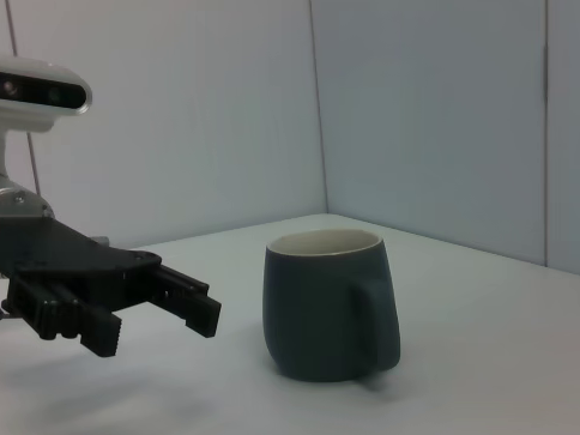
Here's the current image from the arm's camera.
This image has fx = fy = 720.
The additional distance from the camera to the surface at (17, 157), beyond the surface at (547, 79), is 7.7 inches.
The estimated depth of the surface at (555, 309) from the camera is 23.2 inches.
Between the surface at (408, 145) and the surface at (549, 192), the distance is 8.4 inches.
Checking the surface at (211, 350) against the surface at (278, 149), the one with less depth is the surface at (211, 350).
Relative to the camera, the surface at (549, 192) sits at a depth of 26.9 inches.
